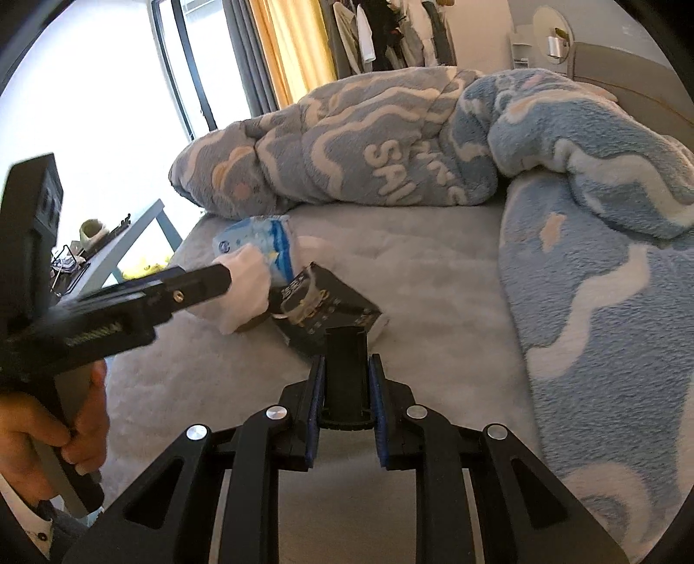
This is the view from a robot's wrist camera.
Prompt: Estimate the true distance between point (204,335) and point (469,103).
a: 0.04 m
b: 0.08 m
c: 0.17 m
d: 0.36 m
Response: d

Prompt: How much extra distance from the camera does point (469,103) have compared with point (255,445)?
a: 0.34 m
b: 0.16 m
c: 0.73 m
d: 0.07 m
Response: b

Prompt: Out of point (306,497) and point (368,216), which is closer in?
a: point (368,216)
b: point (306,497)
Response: b

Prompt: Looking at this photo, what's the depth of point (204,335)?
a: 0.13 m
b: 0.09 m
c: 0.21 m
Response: c

